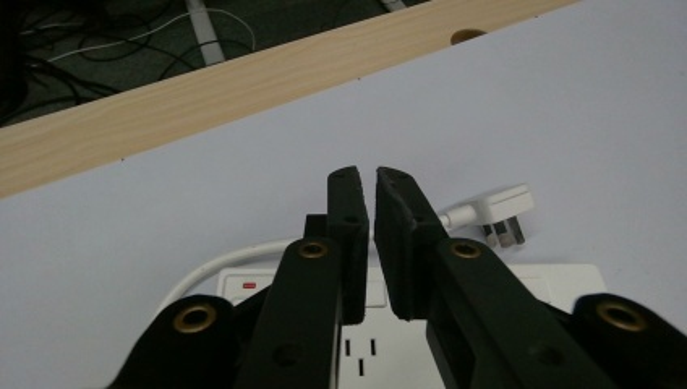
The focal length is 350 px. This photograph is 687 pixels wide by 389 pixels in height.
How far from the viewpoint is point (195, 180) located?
0.837ft

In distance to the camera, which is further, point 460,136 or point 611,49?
point 611,49

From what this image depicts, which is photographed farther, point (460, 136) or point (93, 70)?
point (93, 70)

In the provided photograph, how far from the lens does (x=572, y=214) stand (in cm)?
23.8

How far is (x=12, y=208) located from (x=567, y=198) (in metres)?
0.389

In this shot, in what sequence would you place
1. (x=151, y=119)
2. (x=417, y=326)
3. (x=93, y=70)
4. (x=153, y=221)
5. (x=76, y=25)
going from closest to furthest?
(x=417, y=326), (x=153, y=221), (x=151, y=119), (x=93, y=70), (x=76, y=25)

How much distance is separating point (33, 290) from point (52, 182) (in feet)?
0.270

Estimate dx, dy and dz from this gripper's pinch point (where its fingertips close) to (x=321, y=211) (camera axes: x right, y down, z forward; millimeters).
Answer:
(-25, 9, 130)

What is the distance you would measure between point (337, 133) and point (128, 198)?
15.9 cm

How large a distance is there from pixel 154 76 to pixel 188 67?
0.414 feet

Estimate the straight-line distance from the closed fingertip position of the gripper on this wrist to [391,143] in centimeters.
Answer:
16.8

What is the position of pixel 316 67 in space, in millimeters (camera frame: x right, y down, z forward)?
(-27, -126, 347)

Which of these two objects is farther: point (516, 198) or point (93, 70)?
point (93, 70)

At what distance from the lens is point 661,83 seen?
30.5 cm

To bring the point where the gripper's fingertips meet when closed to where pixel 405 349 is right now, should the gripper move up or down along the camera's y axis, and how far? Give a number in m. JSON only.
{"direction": "down", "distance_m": 0.075}

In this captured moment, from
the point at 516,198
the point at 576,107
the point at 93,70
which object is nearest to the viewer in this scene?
the point at 516,198

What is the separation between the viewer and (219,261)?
21.8 cm

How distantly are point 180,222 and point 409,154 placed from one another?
0.557 ft

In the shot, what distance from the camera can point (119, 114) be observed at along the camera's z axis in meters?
0.317

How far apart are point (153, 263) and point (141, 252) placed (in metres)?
0.012

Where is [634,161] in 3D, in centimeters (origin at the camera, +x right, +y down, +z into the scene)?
(21.8, -2.5, 26.1)

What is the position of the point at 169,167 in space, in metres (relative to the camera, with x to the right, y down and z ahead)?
(-0.130, -0.020, 0.261)

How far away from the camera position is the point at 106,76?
129.2 cm

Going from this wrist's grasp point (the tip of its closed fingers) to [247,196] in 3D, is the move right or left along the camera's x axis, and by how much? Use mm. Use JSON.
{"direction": "left", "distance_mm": 78}

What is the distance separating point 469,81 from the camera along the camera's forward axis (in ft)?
1.001

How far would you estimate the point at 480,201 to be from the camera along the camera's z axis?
0.209m

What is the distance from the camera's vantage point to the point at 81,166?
0.946 feet
